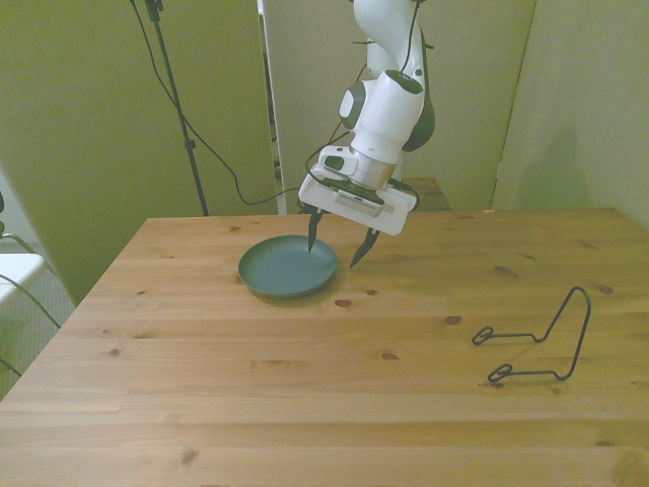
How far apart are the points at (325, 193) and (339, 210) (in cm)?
4.1
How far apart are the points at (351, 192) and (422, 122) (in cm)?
18.2
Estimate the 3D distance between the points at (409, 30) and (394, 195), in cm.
32.2
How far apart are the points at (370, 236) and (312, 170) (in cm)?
16.5
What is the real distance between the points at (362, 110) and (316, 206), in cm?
18.5
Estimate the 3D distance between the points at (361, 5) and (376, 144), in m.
0.308
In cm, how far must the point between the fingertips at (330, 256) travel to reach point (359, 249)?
6.4
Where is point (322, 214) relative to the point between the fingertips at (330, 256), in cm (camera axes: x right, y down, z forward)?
-1.4, -7.9, -4.9
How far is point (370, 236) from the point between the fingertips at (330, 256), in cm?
9.4
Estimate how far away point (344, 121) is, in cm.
68.8
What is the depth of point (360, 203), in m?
0.700
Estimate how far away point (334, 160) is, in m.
0.658
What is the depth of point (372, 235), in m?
0.732
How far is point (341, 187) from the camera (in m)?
0.694
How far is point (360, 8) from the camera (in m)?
0.742
